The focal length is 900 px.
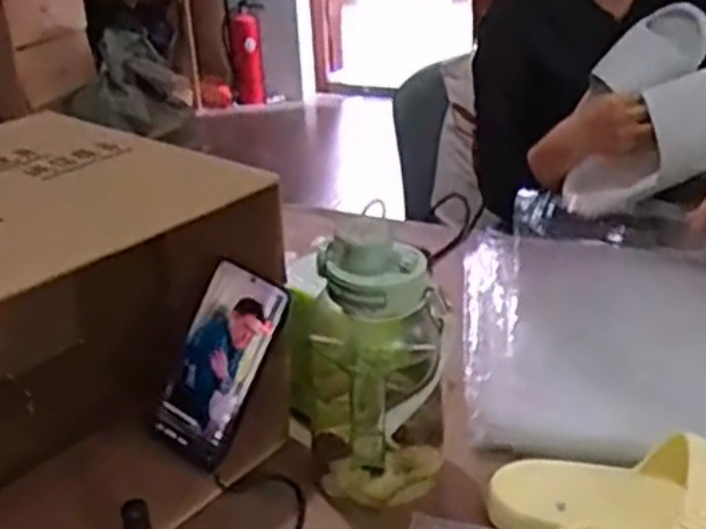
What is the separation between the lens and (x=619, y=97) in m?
1.081

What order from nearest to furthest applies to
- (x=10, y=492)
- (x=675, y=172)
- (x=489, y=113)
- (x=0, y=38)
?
1. (x=10, y=492)
2. (x=675, y=172)
3. (x=489, y=113)
4. (x=0, y=38)

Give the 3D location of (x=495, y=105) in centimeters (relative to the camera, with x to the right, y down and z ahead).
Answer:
(20.9, -23.4, 131.7)

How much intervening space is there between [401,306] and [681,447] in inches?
9.16

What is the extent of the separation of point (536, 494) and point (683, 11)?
0.678 m

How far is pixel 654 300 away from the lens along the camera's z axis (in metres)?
0.898

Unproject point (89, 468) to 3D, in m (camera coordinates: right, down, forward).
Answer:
(-0.198, 0.153, 0.680)

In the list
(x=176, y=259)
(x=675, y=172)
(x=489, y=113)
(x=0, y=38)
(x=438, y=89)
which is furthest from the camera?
(x=0, y=38)

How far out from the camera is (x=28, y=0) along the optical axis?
8.627ft

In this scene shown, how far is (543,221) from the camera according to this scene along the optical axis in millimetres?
1060

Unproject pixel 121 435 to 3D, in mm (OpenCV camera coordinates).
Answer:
(-187, 138, 732)

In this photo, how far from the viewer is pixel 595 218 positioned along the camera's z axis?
1071mm

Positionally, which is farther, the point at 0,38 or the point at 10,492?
the point at 0,38

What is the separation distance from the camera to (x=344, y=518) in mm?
687

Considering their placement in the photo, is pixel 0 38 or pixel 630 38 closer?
pixel 630 38

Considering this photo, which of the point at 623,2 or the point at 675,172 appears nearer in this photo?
the point at 675,172

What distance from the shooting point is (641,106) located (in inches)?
41.85

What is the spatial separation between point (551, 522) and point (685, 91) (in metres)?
0.614

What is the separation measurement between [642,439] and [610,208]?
1.303ft

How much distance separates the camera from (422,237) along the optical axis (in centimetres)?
108.8

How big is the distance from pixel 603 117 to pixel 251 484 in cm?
63.6

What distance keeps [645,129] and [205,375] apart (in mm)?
622

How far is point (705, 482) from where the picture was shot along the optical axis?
63.0cm
